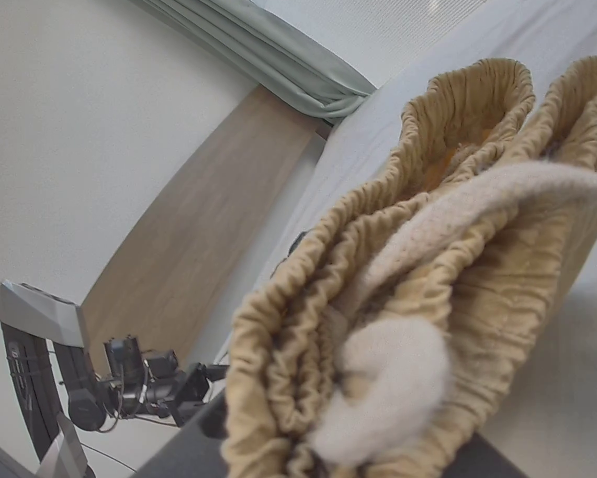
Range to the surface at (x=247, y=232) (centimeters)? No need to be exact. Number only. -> 108
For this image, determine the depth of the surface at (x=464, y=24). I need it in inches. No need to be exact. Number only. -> 26
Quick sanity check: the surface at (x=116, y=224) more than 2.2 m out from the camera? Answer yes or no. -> no
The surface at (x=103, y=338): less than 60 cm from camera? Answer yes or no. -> no
